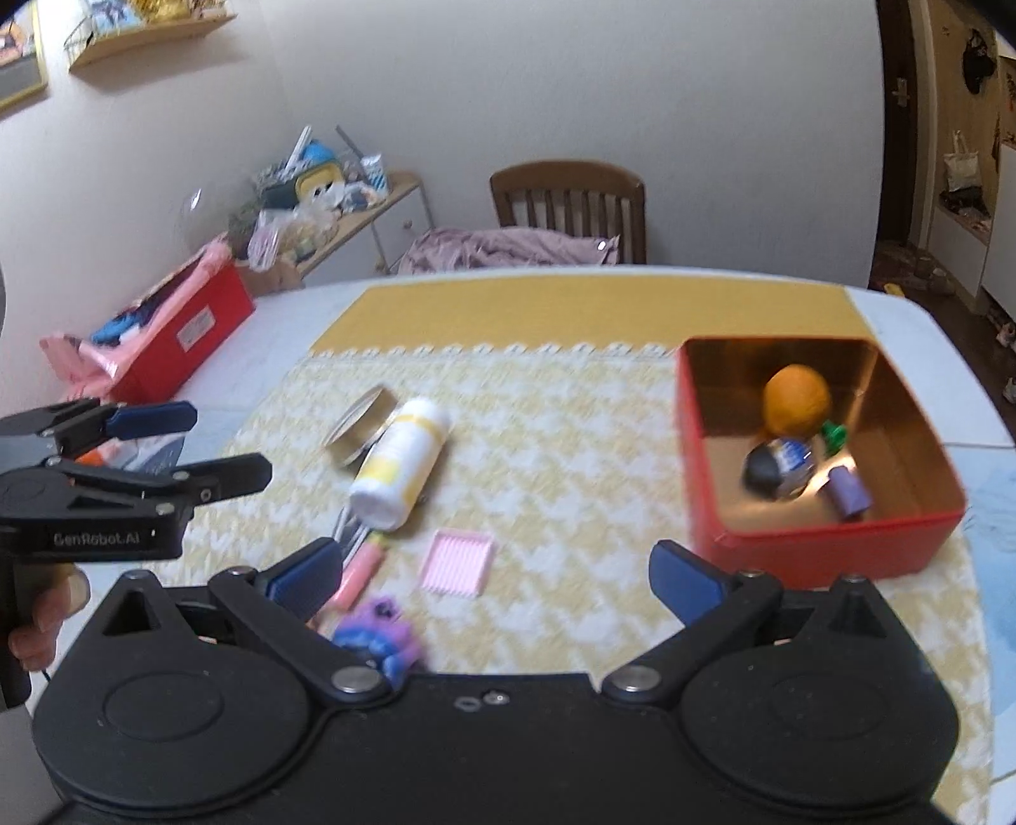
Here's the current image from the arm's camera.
What does the white bottle measure across? Maybe 4.5 cm.
